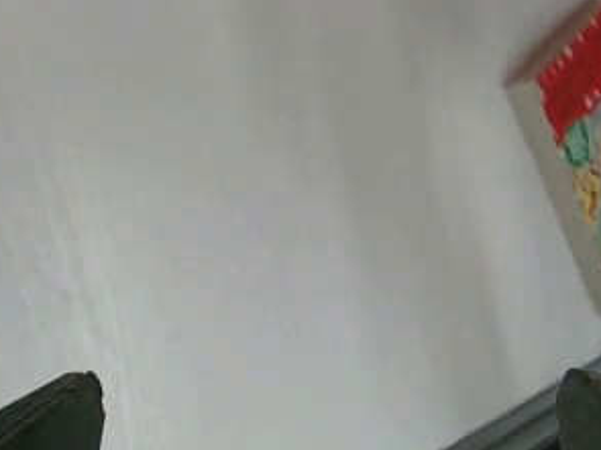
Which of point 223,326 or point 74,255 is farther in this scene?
point 223,326

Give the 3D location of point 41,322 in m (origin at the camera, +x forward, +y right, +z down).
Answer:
(0.334, -0.108, 0.041)

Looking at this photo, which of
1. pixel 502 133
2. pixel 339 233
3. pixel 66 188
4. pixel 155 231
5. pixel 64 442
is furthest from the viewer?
pixel 502 133

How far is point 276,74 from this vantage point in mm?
411

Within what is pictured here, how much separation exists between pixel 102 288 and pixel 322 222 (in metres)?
0.129

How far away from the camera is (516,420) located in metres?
0.532

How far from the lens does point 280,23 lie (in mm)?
414

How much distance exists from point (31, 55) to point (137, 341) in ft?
0.425

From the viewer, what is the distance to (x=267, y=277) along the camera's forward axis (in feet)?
1.331

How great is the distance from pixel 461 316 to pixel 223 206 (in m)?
0.187

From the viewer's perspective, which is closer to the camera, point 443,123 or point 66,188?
point 66,188

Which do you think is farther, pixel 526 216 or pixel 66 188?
pixel 526 216

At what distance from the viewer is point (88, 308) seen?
0.347 metres

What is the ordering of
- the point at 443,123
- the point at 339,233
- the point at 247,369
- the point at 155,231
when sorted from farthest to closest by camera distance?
the point at 443,123 > the point at 339,233 > the point at 247,369 > the point at 155,231

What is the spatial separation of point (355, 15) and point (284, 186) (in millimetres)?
107

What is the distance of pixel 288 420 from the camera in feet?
1.350

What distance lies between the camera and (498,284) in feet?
1.699

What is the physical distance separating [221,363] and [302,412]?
5.9cm

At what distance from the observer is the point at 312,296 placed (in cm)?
42.4

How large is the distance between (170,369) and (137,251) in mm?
58

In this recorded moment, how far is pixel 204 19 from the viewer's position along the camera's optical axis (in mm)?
386

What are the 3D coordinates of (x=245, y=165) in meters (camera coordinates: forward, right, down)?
(0.398, -0.027, -0.029)

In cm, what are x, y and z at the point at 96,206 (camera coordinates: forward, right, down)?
(35.1, -8.9, -0.7)
